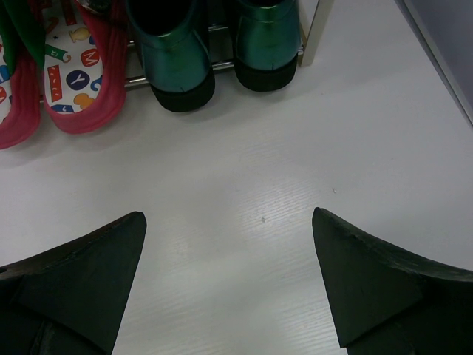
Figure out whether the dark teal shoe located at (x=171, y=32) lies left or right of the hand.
Looks like left.
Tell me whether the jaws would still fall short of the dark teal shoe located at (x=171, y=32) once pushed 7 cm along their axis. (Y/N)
Y
